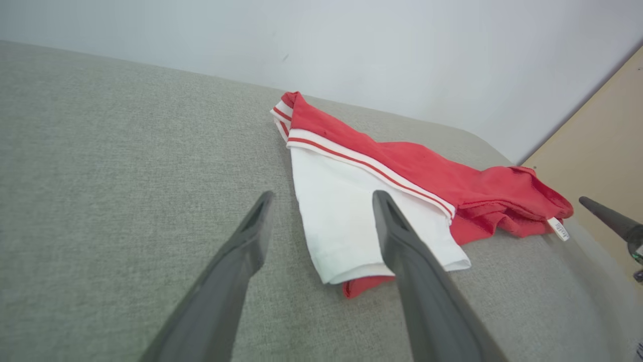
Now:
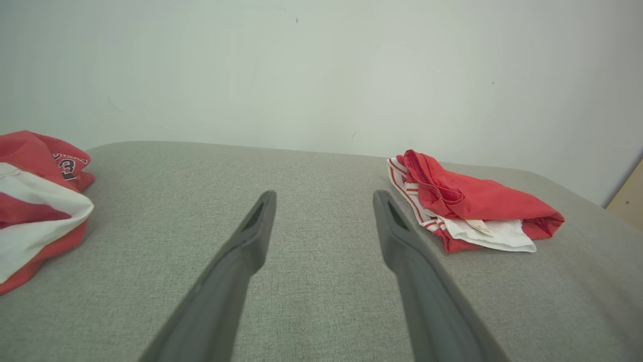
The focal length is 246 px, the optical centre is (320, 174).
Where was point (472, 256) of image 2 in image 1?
hidden
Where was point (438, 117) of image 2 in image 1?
[384, 62]
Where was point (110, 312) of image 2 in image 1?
out of view
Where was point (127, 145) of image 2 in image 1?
out of view
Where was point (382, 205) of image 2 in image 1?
on the gripper
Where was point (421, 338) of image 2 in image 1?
on the gripper
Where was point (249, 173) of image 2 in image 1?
[54, 114]
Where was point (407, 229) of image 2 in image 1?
on the gripper
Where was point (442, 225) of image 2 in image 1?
hidden
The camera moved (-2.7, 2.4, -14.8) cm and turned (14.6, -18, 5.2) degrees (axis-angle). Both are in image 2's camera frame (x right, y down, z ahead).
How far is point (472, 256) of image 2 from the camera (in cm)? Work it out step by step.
Same point in image 1: hidden, so can't triangulate
Estimated depth ≈ 28.0 cm
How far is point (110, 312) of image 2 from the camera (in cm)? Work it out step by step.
Same point in image 1: out of view, so can't triangulate
Estimated depth ≈ 17.9 cm
